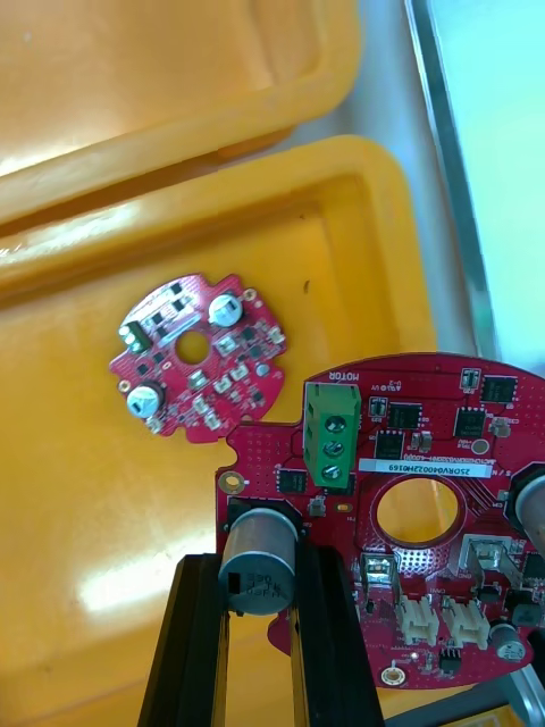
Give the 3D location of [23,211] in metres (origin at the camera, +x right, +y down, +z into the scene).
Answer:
(-0.088, -0.052, 0.163)

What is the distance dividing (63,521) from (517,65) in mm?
359

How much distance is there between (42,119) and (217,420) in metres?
0.173

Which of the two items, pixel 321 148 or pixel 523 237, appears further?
pixel 523 237

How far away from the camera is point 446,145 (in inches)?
9.35

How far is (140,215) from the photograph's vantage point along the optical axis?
0.169m

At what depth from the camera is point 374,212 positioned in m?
0.181

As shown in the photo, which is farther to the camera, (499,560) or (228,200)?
(228,200)

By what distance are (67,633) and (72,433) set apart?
13.9 centimetres

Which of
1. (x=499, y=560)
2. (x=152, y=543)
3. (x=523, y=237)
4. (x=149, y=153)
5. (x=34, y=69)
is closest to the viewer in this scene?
(x=499, y=560)

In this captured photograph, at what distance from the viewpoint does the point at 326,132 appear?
23.4 centimetres

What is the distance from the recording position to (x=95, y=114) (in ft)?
0.707

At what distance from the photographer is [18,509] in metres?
0.259

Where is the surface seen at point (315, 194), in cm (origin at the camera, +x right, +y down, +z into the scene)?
(2.5, -7.4, 20.8)

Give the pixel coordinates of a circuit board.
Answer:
(419, 501)

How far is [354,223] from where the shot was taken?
20.4cm

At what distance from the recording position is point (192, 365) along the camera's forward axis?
244 millimetres

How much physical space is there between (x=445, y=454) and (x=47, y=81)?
235mm
